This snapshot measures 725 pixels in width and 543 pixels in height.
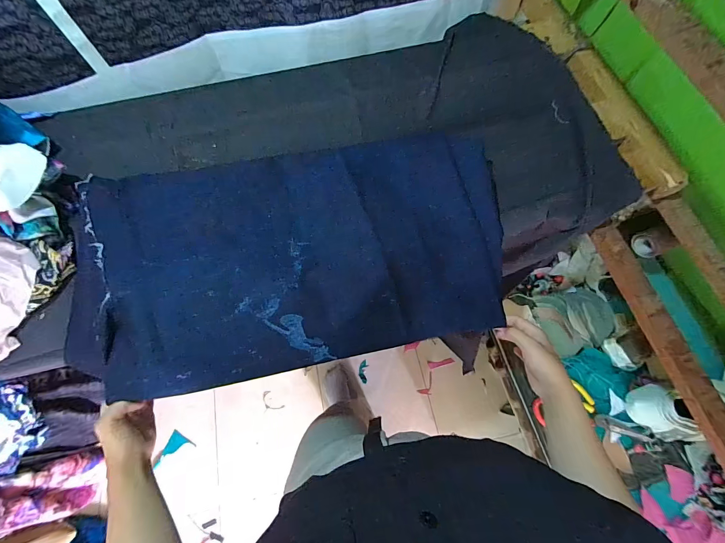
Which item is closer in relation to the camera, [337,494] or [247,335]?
[337,494]

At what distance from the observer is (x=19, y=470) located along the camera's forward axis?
22.12 inches

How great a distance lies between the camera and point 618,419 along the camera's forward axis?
649mm

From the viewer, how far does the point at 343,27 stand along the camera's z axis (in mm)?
799

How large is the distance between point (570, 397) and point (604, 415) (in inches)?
13.78

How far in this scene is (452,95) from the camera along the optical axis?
0.656m

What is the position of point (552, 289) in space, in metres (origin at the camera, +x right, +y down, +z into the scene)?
(0.425, 0.041, 0.740)

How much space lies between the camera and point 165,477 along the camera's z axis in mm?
1167

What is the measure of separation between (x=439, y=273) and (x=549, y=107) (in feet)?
1.320

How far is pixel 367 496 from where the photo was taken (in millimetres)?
258

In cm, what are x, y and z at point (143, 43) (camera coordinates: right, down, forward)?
(-46.9, -49.0, 70.9)

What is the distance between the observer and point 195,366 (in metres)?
0.444

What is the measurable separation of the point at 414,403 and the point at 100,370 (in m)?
1.073

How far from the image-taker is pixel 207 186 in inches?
20.44

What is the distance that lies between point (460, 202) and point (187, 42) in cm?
72.6

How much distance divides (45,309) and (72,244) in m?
0.102

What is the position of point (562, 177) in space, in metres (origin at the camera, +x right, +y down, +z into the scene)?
(0.332, -0.157, 0.551)

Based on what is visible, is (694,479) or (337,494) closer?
(337,494)

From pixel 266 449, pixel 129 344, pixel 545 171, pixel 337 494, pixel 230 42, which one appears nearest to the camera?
pixel 337 494

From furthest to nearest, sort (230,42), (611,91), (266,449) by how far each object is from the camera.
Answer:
(266,449) → (230,42) → (611,91)

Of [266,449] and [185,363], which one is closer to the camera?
[185,363]

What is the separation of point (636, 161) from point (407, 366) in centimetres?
97.9

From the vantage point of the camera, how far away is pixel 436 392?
127.7 centimetres
